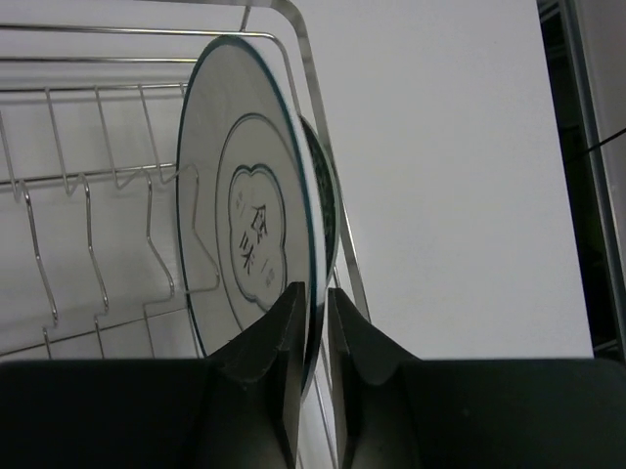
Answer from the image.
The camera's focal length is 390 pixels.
<question>Is it pixel (173, 150) or the pale grey plate at pixel (245, 225) that's closer to the camera?</question>
<answer>pale grey plate at pixel (245, 225)</answer>
<question>Compared to pixel (360, 445), how much farther from the lens is pixel (323, 36) in millimetres? Number only.</question>
<answer>325</answer>
<question>Which sits in front relative to the camera, the dish rack at pixel (93, 186) or pixel (535, 127)?</question>
<answer>dish rack at pixel (93, 186)</answer>
<question>Which is closer to where the photo was taken from, pixel (167, 188) or pixel (234, 316)?</question>
<answer>pixel (234, 316)</answer>
<question>Could you estimate how far pixel (129, 73) is from the camera in millimetres? Number only.</question>
<answer>307</answer>
<question>What's the straight distance from the pale grey plate at pixel (245, 225) over to the dish rack at pixel (93, 186) in millimetres? Number only.</question>
<answer>151</answer>
